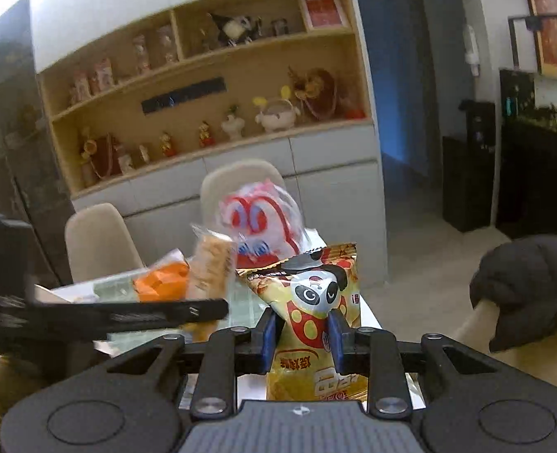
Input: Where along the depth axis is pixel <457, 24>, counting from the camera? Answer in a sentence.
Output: That's 1.84 metres.
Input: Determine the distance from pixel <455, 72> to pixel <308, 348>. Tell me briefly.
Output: ~2.89 metres
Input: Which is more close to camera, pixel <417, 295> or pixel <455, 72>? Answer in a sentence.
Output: That's pixel <417, 295>.
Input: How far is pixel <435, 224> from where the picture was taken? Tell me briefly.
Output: Depth: 2.26 metres.
